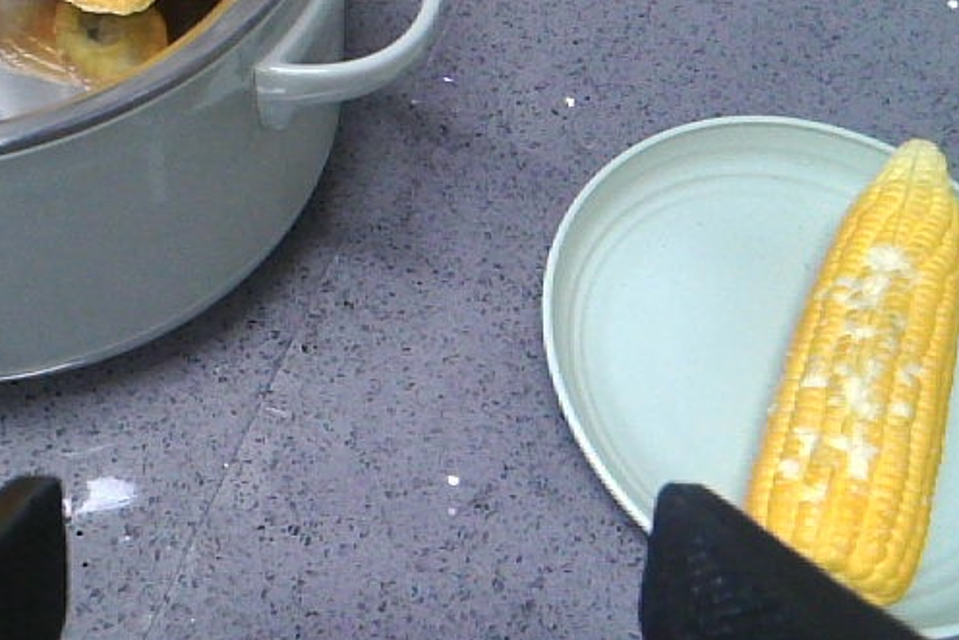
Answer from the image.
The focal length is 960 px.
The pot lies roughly 158 mm from the fingertips.
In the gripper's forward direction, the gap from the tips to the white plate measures 254 mm.
